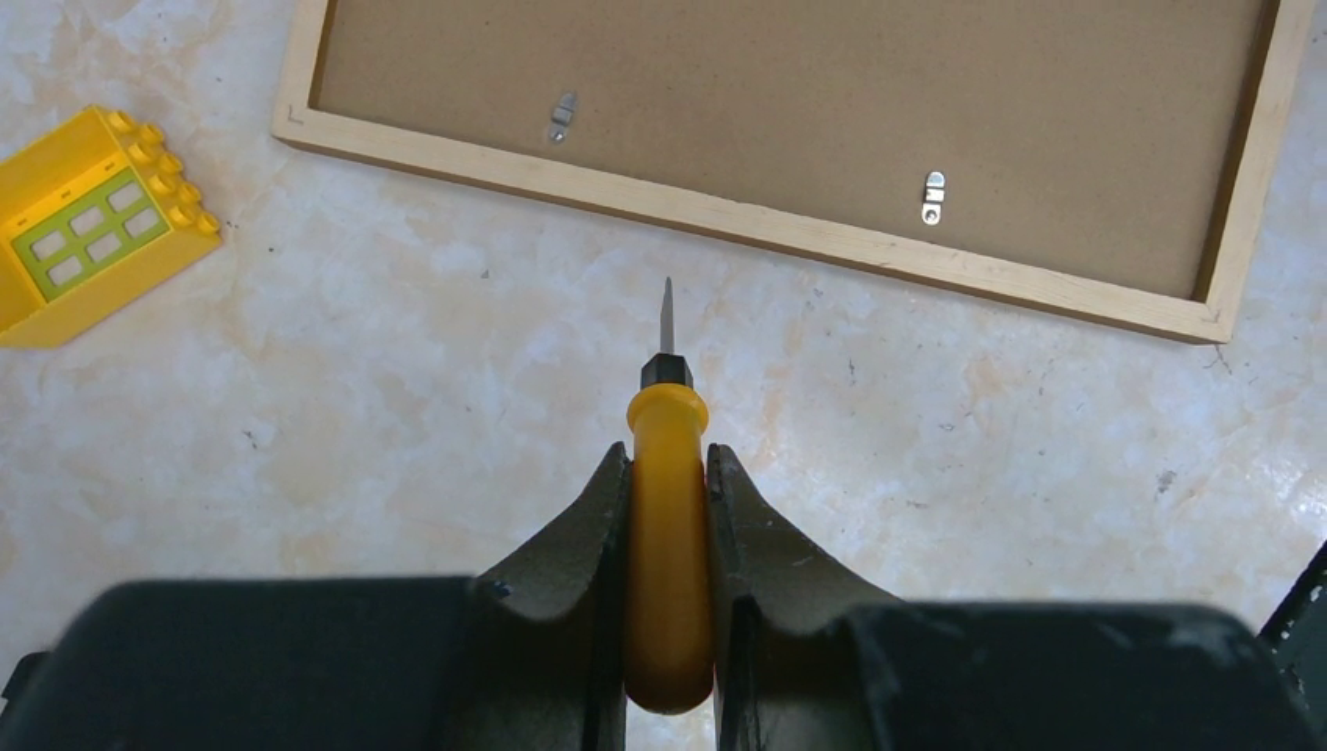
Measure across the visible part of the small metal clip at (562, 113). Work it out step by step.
Real size ≈ 2.3 cm
Opposite edges: (553, 141), (569, 93)
Size in pixels = √((569 - 553)² + (141 - 93)²) = 51 px
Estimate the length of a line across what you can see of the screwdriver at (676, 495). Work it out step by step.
Real size ≈ 1.3 cm
Opposite edges: (631, 495), (703, 495)
Size in pixels = 703 - 631 = 72 px
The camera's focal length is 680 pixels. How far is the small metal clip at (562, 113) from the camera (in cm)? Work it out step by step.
Depth = focal length × real size / size in pixels = 680 × 2.3 / 51 = 30.7 cm
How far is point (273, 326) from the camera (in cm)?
32.0
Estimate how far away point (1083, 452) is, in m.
0.316
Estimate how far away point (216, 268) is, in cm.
32.0
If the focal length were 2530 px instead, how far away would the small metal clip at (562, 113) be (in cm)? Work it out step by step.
Depth = focal length × real size / size in pixels = 2530 × 2.3 / 51 = 114.1 cm
